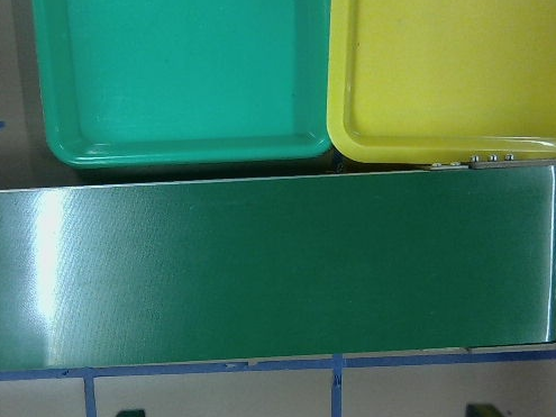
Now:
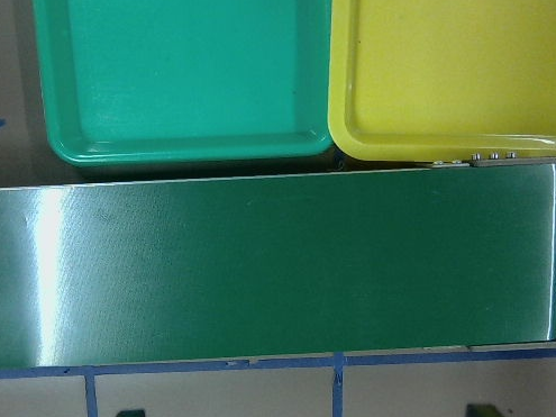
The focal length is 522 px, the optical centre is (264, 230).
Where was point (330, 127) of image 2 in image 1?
[329, 129]
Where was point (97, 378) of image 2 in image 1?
[96, 380]
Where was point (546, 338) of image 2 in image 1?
[545, 340]
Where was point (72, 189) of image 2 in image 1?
[72, 191]
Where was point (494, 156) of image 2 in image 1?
[493, 158]
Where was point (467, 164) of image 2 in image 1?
[466, 166]
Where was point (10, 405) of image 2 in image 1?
[10, 406]
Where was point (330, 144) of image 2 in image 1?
[329, 146]
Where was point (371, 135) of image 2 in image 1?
[369, 137]
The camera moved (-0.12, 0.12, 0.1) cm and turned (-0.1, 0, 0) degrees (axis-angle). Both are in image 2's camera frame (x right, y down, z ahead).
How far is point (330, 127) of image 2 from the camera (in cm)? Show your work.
Same point in image 1: (329, 129)
Lens distortion: small
With the camera's turn undone = (329, 129) rotated by (0.1, 0, 0) degrees = (329, 128)
Shift in x = 329 − 330 = -1 px, too small to triangulate
Estimated depth ≈ 44.8 cm
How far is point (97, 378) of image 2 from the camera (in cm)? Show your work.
Same point in image 1: (96, 380)
Lens distortion: small
With the camera's turn undone = (96, 380) rotated by (0.1, 0, 0) degrees = (96, 379)
Shift in x = 96 − 97 = -1 px, too small to triangulate
Estimated depth ≈ 51.1 cm
